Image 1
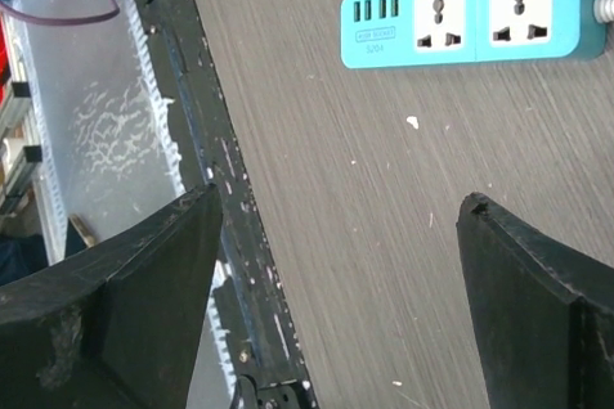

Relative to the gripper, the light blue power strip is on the right.
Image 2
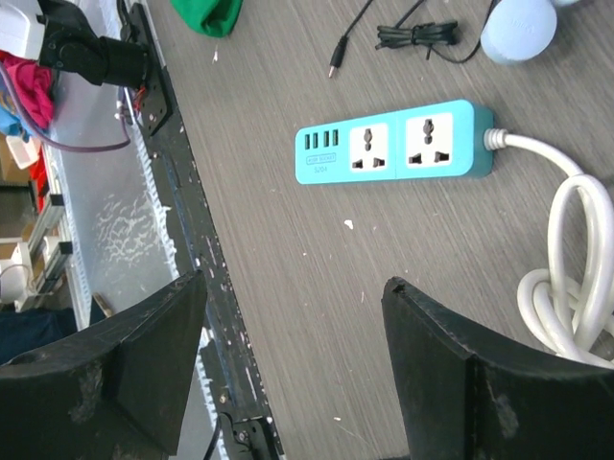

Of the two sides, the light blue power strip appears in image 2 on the right.
